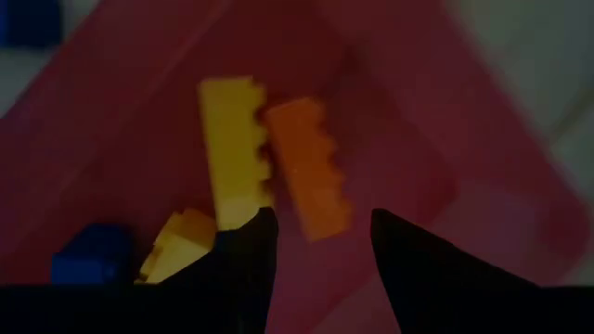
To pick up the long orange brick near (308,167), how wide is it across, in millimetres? About 23 mm
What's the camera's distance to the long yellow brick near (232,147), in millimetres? About 124 mm
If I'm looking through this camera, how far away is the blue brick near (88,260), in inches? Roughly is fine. About 5 in
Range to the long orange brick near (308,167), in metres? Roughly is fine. About 0.13 m
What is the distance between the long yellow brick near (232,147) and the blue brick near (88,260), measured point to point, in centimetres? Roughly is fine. About 8 cm
